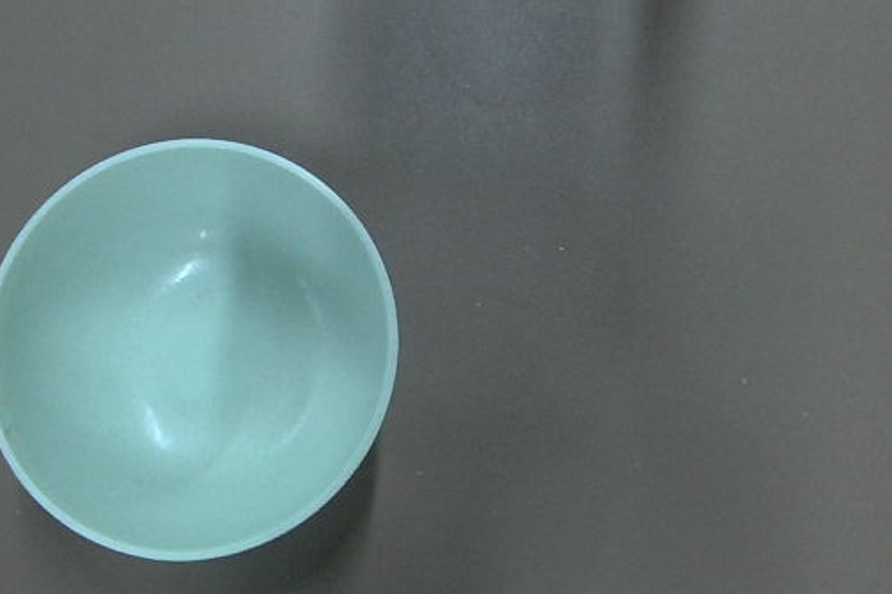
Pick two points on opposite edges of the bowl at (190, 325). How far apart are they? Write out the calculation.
Physical size ≈ 13.4 cm
Edge pixels: (188, 140), (188, 559)
Size in pixels = 559 - 140 = 419 px
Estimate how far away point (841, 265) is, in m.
0.304
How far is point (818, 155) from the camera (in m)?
0.310
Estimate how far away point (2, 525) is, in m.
0.310
